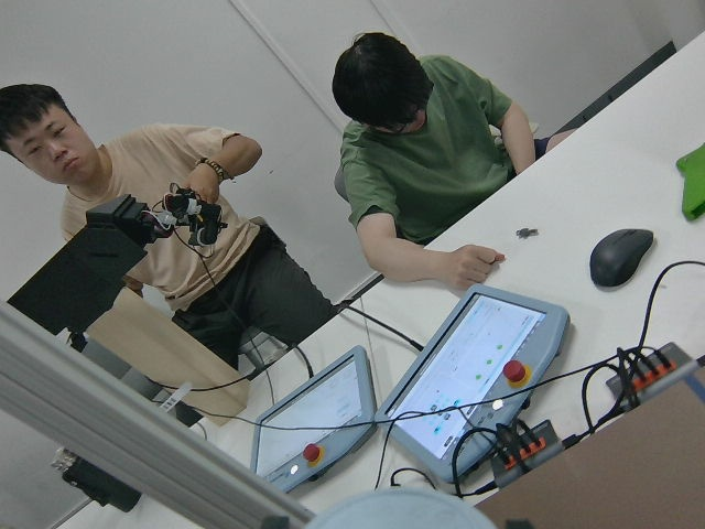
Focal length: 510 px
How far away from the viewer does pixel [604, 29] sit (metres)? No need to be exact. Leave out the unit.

2.2

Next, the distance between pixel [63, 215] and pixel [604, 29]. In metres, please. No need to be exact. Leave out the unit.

2.2

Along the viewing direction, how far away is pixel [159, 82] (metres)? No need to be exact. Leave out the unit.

2.0

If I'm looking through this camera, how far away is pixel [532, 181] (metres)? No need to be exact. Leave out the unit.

1.1

